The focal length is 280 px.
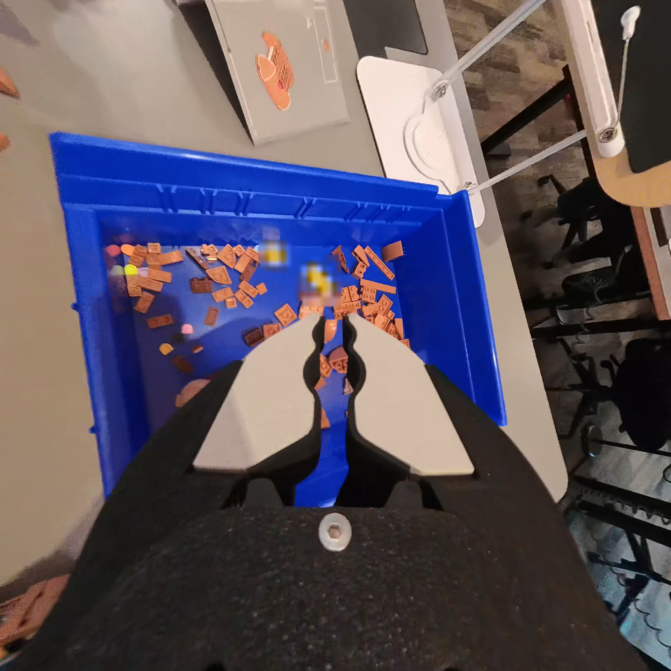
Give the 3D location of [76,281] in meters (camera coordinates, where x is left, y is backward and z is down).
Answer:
(0.153, -0.166, -0.032)

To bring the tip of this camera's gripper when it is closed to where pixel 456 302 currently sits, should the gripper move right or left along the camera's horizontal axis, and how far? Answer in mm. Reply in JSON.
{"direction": "right", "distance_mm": 116}

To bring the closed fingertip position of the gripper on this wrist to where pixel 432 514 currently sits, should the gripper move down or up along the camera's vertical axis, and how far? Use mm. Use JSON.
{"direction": "down", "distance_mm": 42}

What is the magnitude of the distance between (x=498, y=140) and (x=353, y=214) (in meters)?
1.976

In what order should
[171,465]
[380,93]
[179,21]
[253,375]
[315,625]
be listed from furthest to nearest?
[380,93] > [179,21] > [253,375] > [171,465] > [315,625]

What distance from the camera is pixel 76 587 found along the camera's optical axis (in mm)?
46

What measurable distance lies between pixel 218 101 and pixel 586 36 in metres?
0.333

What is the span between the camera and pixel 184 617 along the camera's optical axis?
4.0 cm

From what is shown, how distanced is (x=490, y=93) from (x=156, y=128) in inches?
98.78

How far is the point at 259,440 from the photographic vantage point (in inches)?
2.74

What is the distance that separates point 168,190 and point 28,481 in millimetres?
211

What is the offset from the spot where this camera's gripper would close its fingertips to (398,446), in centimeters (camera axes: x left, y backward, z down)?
(-1.6, 7.5, 3.6)

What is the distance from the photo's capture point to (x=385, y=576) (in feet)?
0.146

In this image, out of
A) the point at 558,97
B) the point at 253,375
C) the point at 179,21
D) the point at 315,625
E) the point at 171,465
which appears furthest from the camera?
the point at 558,97

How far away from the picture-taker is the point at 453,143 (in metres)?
0.396

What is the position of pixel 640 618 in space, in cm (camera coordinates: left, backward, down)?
(-214.7, -198.2, 199.4)

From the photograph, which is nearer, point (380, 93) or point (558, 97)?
point (380, 93)

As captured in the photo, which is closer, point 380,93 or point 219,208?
point 219,208

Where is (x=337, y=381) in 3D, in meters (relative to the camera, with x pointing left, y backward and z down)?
(-0.002, -0.287, 0.047)

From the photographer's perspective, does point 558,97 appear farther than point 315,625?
Yes

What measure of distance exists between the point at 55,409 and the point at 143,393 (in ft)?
0.172

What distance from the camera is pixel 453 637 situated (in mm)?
39

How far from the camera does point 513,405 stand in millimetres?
412

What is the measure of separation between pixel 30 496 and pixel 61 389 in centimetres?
7.0

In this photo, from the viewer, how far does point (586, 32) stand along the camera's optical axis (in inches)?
9.71

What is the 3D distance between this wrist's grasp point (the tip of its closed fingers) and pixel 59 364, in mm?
203

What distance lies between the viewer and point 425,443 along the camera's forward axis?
0.070 metres
